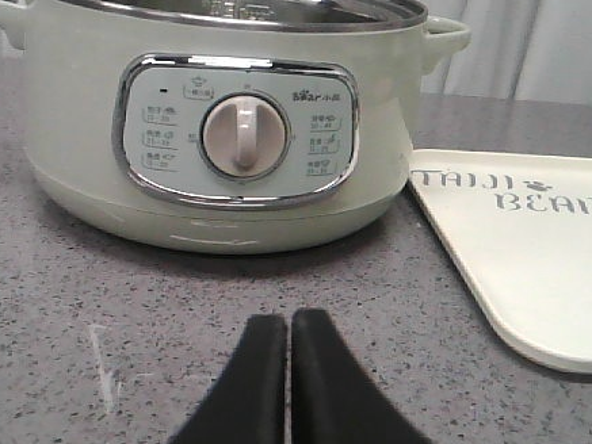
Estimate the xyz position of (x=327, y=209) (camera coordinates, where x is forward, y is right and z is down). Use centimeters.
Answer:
(35.4, 1.6, -0.7)

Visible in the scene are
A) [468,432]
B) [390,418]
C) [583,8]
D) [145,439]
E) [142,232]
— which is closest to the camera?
[390,418]

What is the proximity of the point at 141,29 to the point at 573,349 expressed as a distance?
251 millimetres

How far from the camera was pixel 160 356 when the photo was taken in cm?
29.6

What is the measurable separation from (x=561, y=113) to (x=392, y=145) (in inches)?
17.74

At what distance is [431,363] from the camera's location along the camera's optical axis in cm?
31.3

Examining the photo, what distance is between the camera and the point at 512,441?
274 mm

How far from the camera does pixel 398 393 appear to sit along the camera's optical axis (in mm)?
292

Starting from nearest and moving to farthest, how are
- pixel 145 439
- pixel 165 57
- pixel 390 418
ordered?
1. pixel 390 418
2. pixel 145 439
3. pixel 165 57

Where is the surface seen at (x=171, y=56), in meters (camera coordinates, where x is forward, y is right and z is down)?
(0.303, -0.057, -0.076)

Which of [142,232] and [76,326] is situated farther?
[142,232]

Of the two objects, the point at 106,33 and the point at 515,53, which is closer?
the point at 106,33

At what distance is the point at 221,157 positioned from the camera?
311mm

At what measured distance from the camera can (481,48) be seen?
2.483ft

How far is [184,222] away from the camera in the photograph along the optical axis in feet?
1.10

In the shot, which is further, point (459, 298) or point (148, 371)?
point (459, 298)

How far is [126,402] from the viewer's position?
269 millimetres

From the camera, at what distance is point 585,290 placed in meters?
0.38

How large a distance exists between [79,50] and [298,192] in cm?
12.7

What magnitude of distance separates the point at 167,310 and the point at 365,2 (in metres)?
0.27

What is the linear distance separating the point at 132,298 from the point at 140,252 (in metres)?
0.05

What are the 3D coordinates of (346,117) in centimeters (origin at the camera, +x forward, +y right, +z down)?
(33.0, 2.5, -5.2)

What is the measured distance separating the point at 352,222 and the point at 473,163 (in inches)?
8.26
